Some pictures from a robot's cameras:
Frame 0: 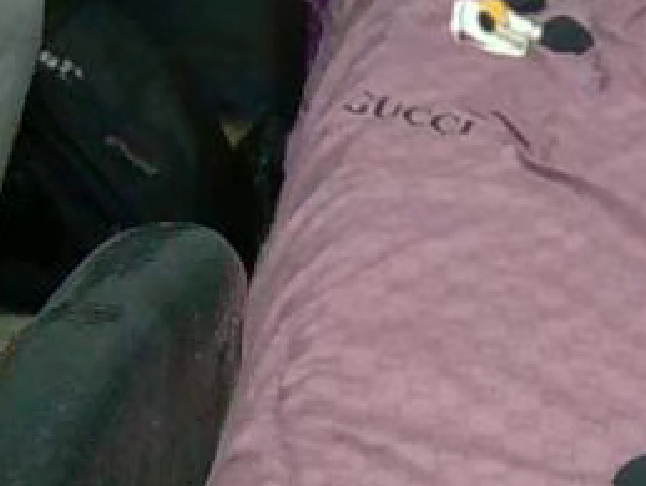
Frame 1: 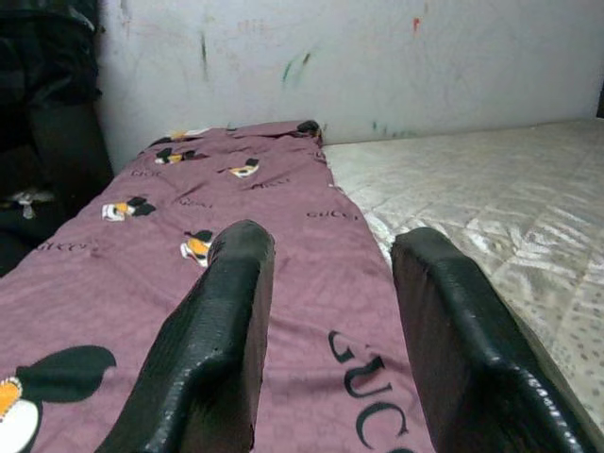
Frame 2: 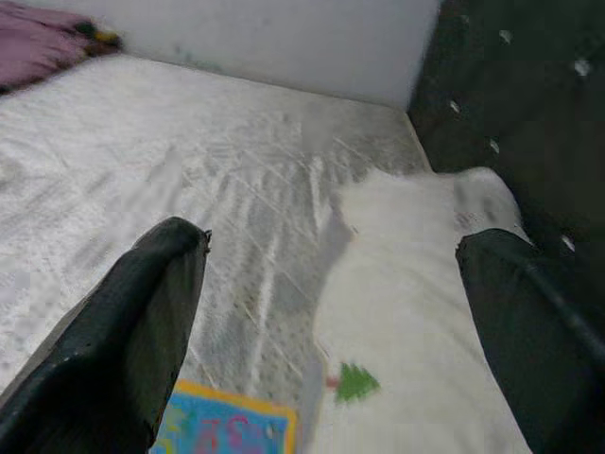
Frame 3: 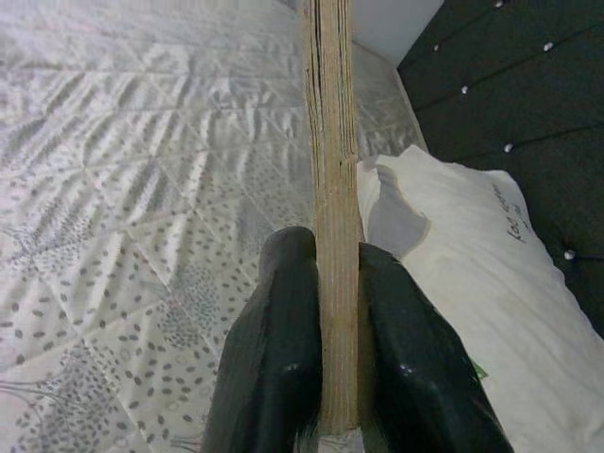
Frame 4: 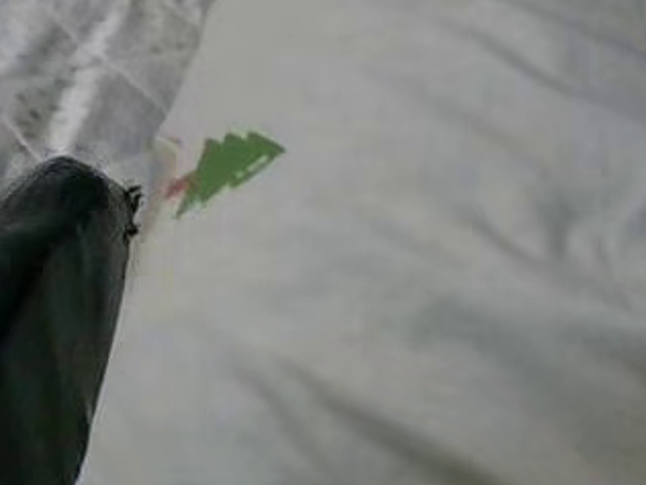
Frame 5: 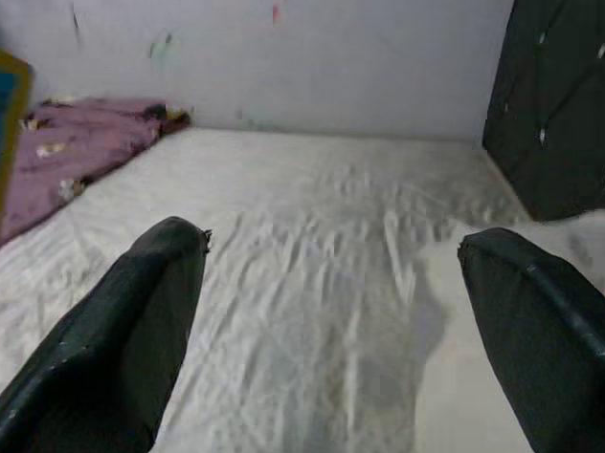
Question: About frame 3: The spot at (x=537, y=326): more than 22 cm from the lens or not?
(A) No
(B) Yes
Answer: (B) Yes

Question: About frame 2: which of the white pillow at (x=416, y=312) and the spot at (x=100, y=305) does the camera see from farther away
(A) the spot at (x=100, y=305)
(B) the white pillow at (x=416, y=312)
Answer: (B) the white pillow at (x=416, y=312)

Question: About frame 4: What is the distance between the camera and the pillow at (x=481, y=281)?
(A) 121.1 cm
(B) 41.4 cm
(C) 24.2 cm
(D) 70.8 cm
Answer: (C) 24.2 cm

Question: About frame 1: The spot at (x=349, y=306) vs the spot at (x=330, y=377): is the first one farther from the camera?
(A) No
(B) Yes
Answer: (B) Yes

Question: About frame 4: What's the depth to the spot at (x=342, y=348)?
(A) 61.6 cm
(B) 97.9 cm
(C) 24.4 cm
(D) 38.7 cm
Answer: (C) 24.4 cm

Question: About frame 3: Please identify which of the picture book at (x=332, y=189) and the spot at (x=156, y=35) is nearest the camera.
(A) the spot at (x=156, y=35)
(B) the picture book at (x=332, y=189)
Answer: (B) the picture book at (x=332, y=189)

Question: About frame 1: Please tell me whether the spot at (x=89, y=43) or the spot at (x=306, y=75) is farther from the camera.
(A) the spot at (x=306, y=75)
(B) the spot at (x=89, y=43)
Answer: (A) the spot at (x=306, y=75)

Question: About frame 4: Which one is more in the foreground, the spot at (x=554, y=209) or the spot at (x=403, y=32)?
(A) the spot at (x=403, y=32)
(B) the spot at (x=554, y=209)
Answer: (B) the spot at (x=554, y=209)

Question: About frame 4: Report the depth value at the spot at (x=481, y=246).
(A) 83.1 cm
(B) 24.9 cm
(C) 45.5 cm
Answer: (B) 24.9 cm

